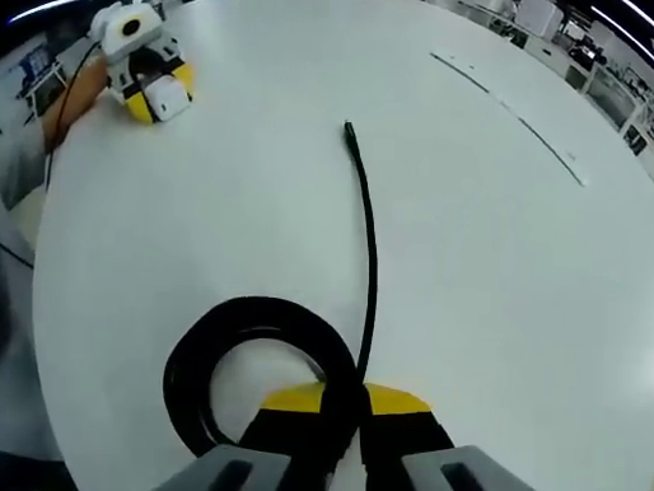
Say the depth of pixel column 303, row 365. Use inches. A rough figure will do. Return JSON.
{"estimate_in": 5}
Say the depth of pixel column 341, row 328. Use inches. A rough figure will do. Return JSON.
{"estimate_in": 5}
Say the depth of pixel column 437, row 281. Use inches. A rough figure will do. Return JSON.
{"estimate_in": 6}
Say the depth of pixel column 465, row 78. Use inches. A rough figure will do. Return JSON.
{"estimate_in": 12}
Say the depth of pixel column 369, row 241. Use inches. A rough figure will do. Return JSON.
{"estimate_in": 6}
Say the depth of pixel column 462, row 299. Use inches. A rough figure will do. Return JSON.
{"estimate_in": 5}
